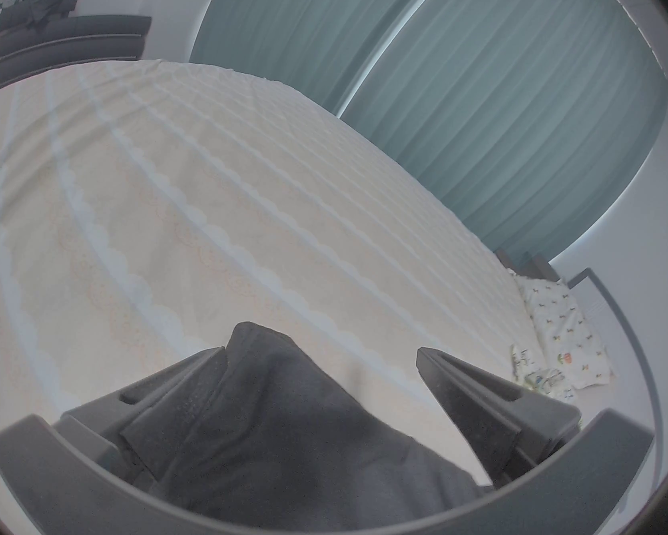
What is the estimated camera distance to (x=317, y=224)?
9.53 inches

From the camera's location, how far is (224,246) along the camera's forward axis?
0.506 feet

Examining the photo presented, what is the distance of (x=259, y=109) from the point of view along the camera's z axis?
0.390m

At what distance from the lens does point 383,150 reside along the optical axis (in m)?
1.174

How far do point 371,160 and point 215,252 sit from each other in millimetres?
611

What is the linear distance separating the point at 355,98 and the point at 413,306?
1.317 m

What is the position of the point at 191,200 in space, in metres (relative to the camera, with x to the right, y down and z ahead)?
(-0.129, -0.060, 0.158)

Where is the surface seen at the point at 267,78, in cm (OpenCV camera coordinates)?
(-45.9, -134.8, 109.1)

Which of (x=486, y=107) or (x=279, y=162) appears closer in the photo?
(x=279, y=162)

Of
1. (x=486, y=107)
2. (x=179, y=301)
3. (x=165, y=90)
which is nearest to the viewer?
(x=179, y=301)

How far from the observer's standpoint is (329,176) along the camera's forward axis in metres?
0.349

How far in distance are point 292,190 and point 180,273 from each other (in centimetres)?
18.0

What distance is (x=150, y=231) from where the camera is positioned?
0.121m

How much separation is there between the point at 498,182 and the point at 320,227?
1.387 m

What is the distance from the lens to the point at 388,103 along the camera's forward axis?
3.264 ft

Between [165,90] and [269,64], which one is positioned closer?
[165,90]

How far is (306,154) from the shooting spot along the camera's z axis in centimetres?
35.4

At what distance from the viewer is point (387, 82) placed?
0.919 metres

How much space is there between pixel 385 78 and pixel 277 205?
50.28 inches

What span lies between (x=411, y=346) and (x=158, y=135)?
38.7 cm

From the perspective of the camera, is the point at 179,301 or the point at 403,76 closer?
the point at 179,301

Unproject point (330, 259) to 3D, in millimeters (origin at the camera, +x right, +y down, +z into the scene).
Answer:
(-4, -8, 219)

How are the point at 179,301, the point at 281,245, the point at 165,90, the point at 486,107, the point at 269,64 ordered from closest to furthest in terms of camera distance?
1. the point at 179,301
2. the point at 281,245
3. the point at 165,90
4. the point at 486,107
5. the point at 269,64
